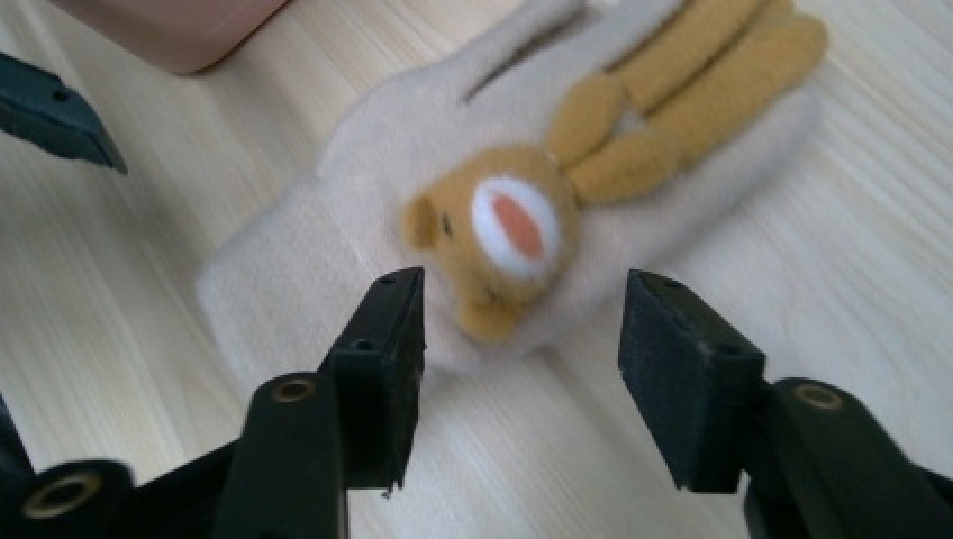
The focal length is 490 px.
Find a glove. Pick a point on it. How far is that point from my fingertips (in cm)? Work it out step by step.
Where the fingertips would meet: pixel (514, 297), depth ≈ 11.2 cm
Glove: pixel (286, 279), depth ≈ 14.0 cm
Forward = object depth - fingertip depth = 14.0 - 11.2 = 2.8 cm
Right of the fingertips ≈ -6.3 cm
Down from the fingertips ≈ -0.4 cm
Total distance = √(forward² + right² + down²) = √(2.8² + (-6.3)² + (-0.4)²) = 6.9 cm
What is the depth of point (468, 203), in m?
0.12
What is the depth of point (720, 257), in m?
0.15
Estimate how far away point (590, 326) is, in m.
0.16
